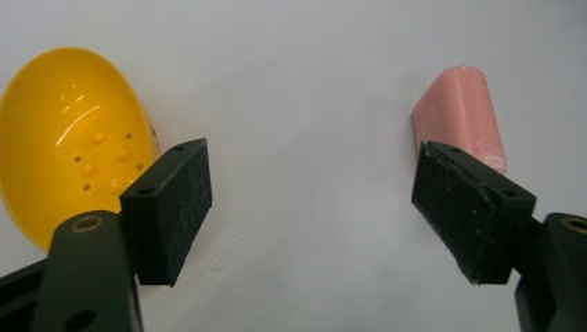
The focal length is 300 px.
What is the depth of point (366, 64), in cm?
25.4
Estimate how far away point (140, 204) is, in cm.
7.1
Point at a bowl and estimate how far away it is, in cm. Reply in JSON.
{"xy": [68, 139], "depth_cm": 18.1}
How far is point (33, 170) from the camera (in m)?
0.161
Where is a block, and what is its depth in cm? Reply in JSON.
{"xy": [461, 114], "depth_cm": 17.7}
